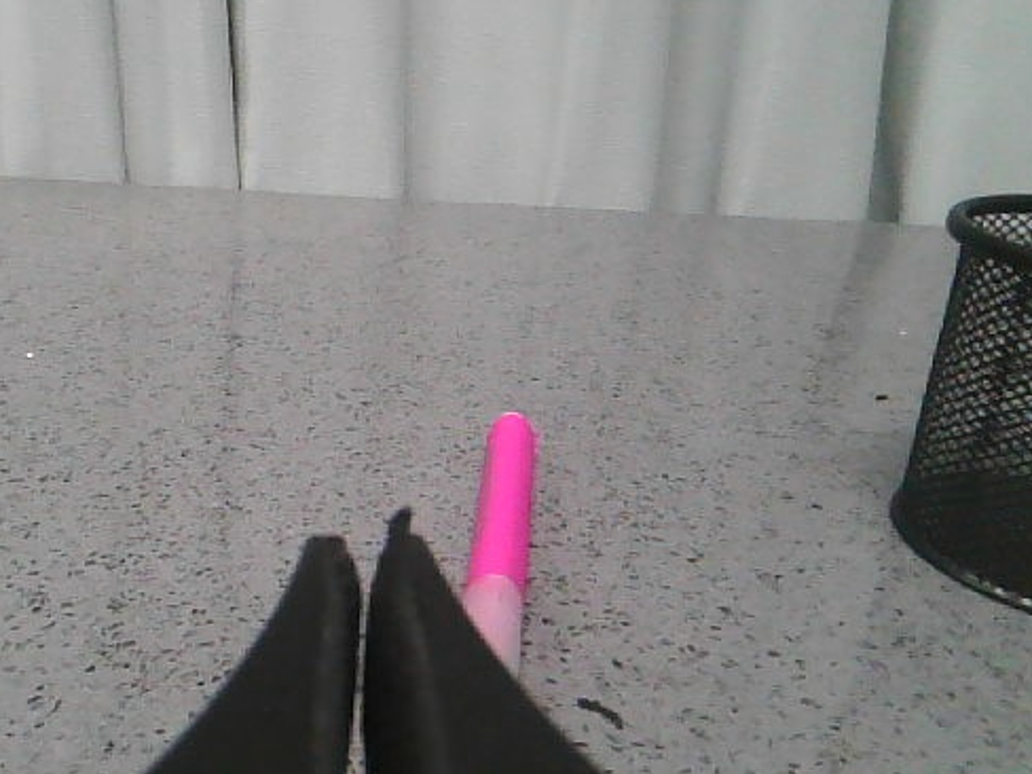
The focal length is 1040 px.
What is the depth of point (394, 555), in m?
0.10
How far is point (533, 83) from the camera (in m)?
0.64
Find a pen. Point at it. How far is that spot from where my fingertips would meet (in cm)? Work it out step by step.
Where the fingertips would meet: at (363, 609), depth: about 11.6 cm
Pen: at (500, 555), depth: about 27.3 cm
Ahead = object depth - fingertip depth = 27.3 - 11.6 = 15.7 cm
Right of the fingertips: about 3.5 cm
Down from the fingertips: about 3.0 cm
Distance = sqrt(ahead^2 + right^2 + down^2) = sqrt(15.7^2 + 3.5^2 + 3.0^2) = 16.4 cm
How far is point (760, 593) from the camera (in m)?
0.28
